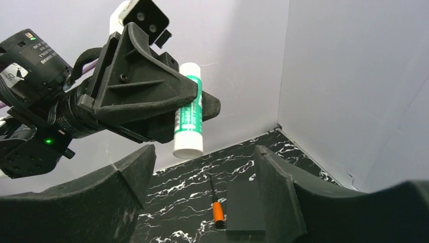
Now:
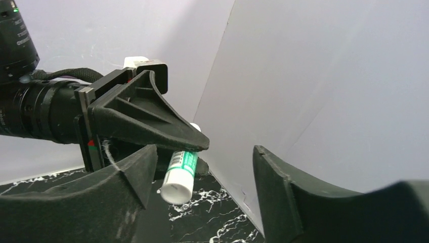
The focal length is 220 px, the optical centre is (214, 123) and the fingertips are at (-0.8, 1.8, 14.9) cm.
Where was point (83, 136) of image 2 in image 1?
[109, 128]
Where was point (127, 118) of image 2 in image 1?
[119, 107]
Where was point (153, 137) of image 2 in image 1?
[148, 110]
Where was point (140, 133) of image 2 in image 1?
[137, 112]
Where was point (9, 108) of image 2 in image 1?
[66, 113]
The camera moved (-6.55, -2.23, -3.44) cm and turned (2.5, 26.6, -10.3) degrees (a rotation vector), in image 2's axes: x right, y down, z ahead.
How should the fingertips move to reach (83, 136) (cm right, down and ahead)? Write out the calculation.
In image 1: (109, 128)
Lens distortion: small
Without the rotation = (109, 128) rotated by (-2.5, -26.6, 10.3) degrees = (-68, 102)
Shift in x = -68 - 83 = -151 px
Pixels from centre = -68 - 214 = -282 px
Depth = (focal length · move right - pixels from centre · move ahead) / shift = (220 · (-6.55) - (-282) · (-3.44)) / (-151) = (-1441 - 970.08) / (-151) = -2411.08 / (-151) = 16.0 cm
Right of the camera = (x - centre x) · depth / focal length = (83 - 214) · 16.0 / 220 = -9.5 cm
Down from the camera = (y - centre y) · depth / focal length = (136 - 123) · 16.0 / 220 = 0.9 cm
From the fingertips = (right, down, depth) - fingertips = (-9.5, 0.9, 16.0) - (-0.8, 1.8, 14.9) = (-8.7, -0.9, 1.1) cm
Between the fingers? no
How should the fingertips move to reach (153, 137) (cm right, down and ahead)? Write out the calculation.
In image 1: (148, 110)
Lens distortion: small
Without the rotation = (148, 110) rotated by (-2.5, -26.6, 10.3) degrees = (12, 91)
Shift in x = 12 - 153 = -141 px
Pixels from centre = 12 - 214 = -202 px
Depth = (focal length · move right - pixels from centre · move ahead) / shift = (220 · (-6.55) - (-202) · (-3.44)) / (-141) = (-1441 - 694.88) / (-141) = -2135.88 / (-141) = 15.1 cm
Right of the camera = (x - centre x) · depth / focal length = (153 - 214) · 15.1 / 220 = -4.2 cm
Down from the camera = (y - centre y) · depth / focal length = (137 - 123) · 15.1 / 220 = 1.0 cm
From the fingertips = (right, down, depth) - fingertips = (-4.2, 1.0, 15.1) - (-0.8, 1.8, 14.9) = (-3.4, -0.8, 0.2) cm
Between the fingers? maybe
